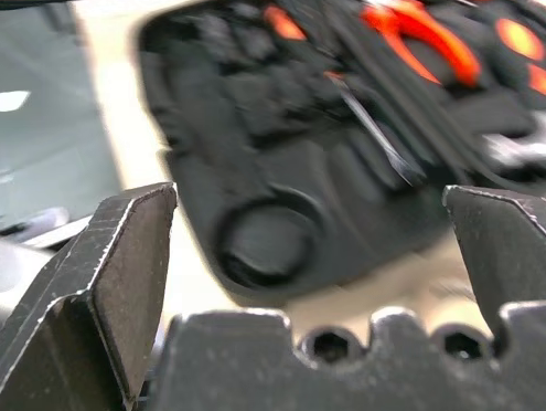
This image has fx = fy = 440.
What is the distance between the camera and the spot at <116, 307>?
6.4 centimeters

Hey, which is nearer the camera, the spot at <359, 291> or the spot at <467, 214>?
the spot at <467, 214>

Need to know if the spot at <110, 286> is further from the camera than the spot at <215, 246>. Write 1 for yes and 0 for no.
0

In this picture, how far from the camera is the spot at <127, 265>?
6.8 centimeters

depth of the spot at <374, 160>
24.7 centimeters

